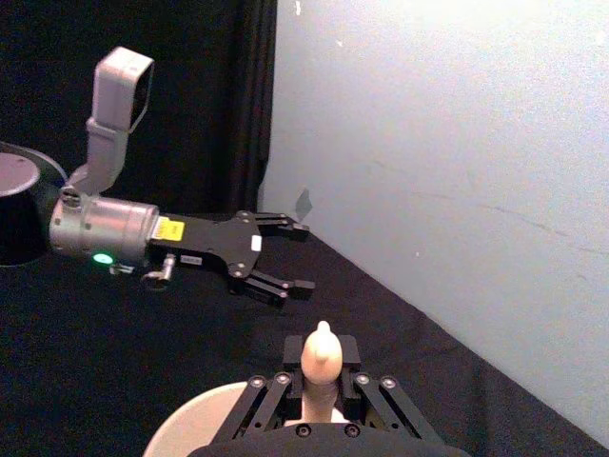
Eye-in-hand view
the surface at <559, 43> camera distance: 37.3 cm
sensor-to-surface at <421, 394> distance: 38.0 cm
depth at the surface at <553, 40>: 37.7 cm
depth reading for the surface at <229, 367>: 38.1 cm
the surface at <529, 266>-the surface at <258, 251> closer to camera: The surface at <258, 251>
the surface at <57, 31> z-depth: 73.7 cm
